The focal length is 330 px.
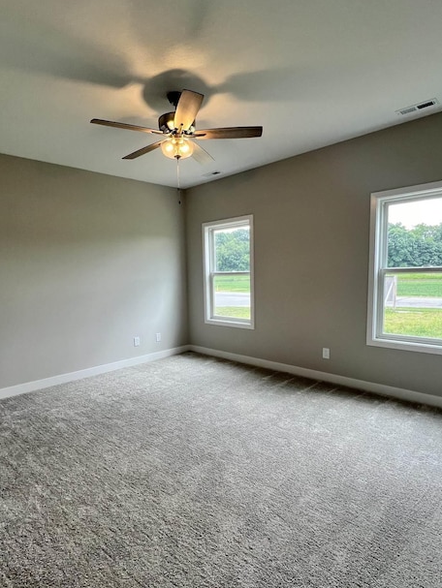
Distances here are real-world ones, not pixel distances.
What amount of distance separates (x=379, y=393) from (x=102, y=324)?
3.52 meters

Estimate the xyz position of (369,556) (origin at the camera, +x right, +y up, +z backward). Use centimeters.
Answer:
(70, -126, -157)

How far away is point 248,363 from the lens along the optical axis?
16.0 ft

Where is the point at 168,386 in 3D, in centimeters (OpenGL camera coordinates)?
(-65, -113, -392)

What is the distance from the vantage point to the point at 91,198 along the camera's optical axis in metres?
4.39

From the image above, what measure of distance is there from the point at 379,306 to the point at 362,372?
2.49ft

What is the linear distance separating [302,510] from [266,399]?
1666mm

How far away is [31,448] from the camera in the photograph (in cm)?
251

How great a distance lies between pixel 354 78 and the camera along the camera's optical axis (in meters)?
2.59

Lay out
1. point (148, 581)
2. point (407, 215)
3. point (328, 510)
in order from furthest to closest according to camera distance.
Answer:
point (407, 215) → point (328, 510) → point (148, 581)

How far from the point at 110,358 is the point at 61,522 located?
9.74 ft

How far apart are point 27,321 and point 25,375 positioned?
64 centimetres

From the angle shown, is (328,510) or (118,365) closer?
(328,510)

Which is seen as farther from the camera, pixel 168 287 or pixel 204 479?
pixel 168 287

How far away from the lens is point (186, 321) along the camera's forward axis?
5.69 m

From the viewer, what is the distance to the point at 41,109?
2.73 m

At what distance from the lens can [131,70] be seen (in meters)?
2.28

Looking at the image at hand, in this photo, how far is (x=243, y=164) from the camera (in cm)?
442

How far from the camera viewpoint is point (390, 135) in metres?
3.51

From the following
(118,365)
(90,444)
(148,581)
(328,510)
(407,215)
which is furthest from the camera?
(118,365)

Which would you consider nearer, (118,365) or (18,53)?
(18,53)

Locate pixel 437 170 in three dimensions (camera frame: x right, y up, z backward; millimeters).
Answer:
(1967, 1117, -3260)

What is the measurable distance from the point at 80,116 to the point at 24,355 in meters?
2.66
